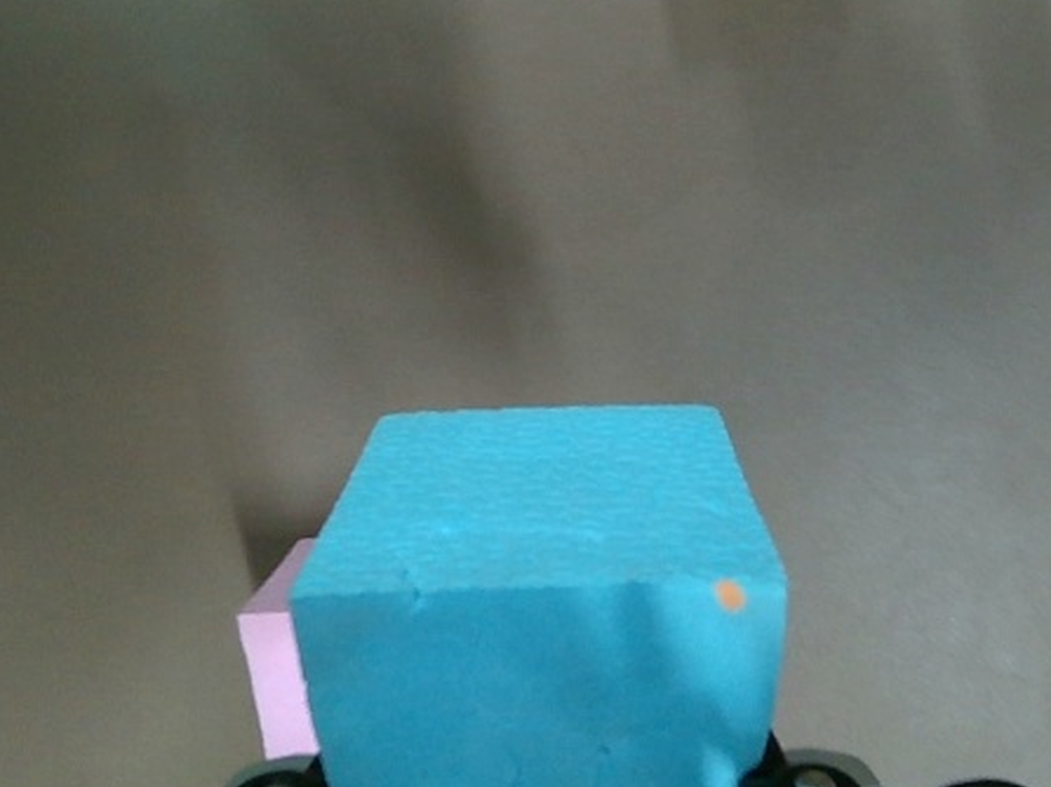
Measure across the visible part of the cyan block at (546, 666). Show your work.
True size ≈ 5.7 cm
Opposite edges: (304, 666), (779, 666)
Apparent size = 779 - 304 = 475 px
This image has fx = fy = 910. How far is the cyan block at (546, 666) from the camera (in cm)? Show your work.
Depth = focal length × true size / apparent size = 910 × 5.7 / 475 = 10.9 cm
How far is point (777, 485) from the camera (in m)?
0.346
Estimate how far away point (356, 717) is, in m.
0.110
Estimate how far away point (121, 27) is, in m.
0.335
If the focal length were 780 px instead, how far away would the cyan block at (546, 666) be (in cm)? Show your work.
Depth = focal length × true size / apparent size = 780 × 5.7 / 475 = 9.4 cm
